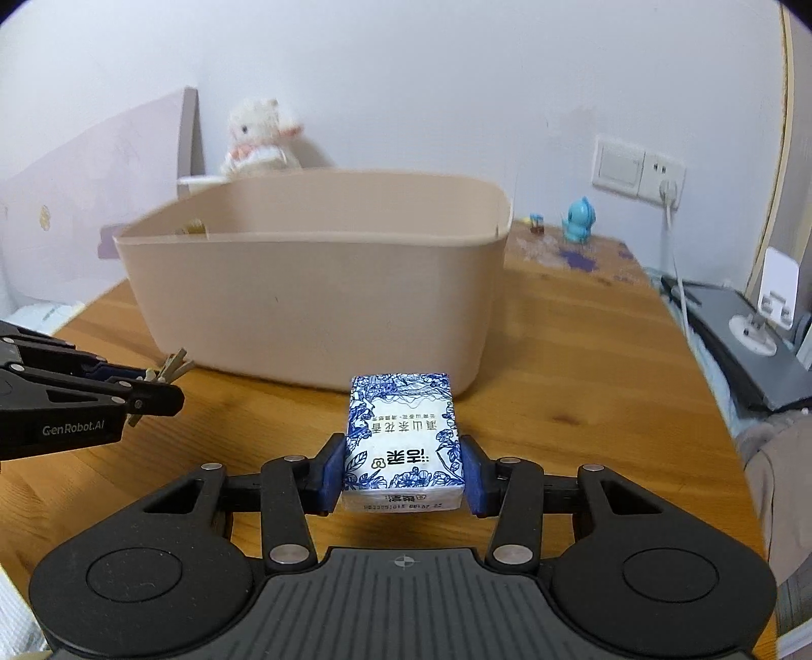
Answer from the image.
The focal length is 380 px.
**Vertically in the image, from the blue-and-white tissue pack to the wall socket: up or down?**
Up

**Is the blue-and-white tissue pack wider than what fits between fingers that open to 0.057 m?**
No

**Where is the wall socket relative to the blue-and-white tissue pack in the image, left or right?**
Right

